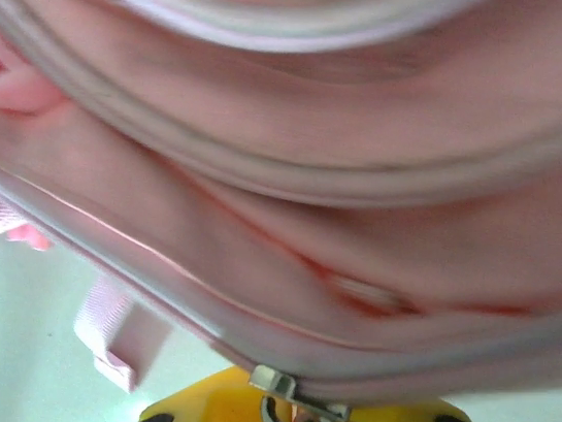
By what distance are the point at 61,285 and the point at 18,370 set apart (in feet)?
0.192

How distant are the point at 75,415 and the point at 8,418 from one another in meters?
0.051

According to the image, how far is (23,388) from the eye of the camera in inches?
8.98

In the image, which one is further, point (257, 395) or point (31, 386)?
point (31, 386)

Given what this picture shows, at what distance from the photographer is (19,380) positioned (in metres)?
0.230

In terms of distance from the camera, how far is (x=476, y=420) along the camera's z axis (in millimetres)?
141

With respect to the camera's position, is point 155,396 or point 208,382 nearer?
point 208,382

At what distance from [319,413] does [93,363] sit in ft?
0.611

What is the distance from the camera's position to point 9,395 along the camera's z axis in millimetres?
231

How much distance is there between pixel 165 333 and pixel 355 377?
142 millimetres

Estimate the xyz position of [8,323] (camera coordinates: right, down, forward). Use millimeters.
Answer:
(-158, 65, 236)

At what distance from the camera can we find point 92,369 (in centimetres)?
21.0

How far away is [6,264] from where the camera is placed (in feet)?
0.790

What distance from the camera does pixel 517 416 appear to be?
13.7cm

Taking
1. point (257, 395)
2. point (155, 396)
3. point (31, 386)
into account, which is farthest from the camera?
point (31, 386)

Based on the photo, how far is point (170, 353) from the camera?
0.193 metres

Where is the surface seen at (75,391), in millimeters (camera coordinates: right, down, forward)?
(-108, 95, 213)

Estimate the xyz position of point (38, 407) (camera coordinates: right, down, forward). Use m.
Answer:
(-0.133, 0.108, 0.222)

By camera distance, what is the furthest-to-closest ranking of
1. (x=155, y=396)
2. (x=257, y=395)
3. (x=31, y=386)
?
(x=31, y=386) > (x=155, y=396) > (x=257, y=395)

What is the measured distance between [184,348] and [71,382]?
75 mm

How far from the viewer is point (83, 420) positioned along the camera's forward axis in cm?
21.0
